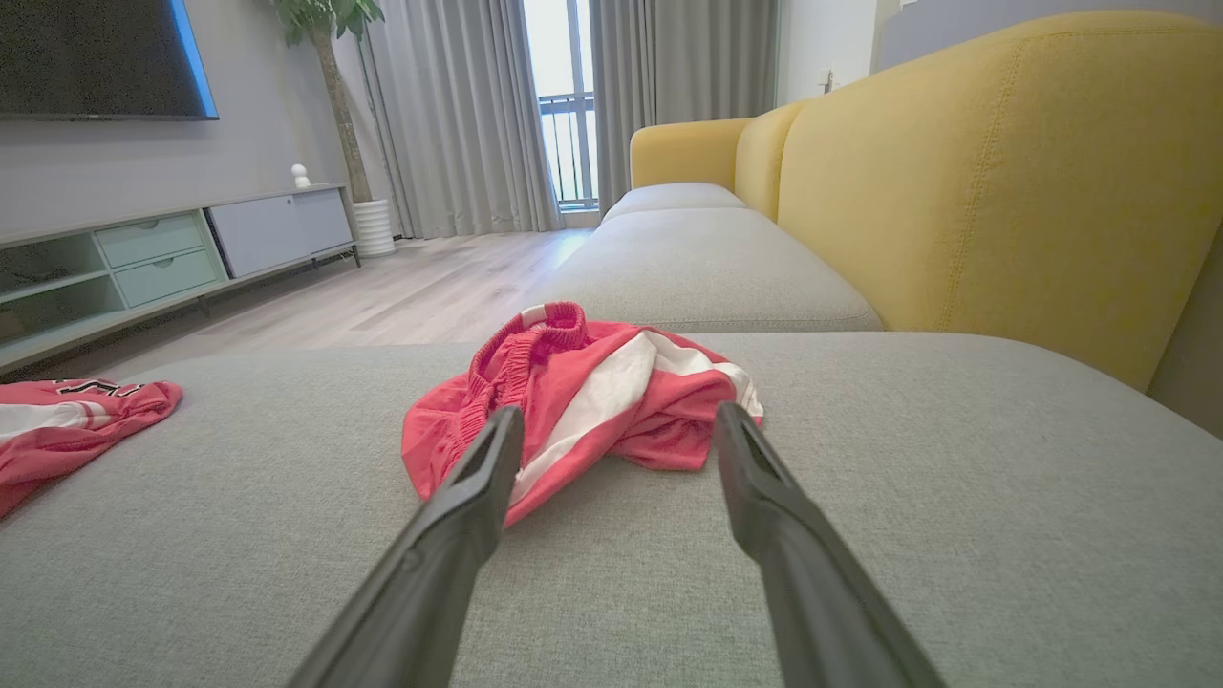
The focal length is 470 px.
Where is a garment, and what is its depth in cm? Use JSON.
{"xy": [573, 392], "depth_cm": 27.8}
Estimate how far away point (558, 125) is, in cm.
366.2
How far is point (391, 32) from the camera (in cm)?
337.6
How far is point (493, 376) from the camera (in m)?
0.314
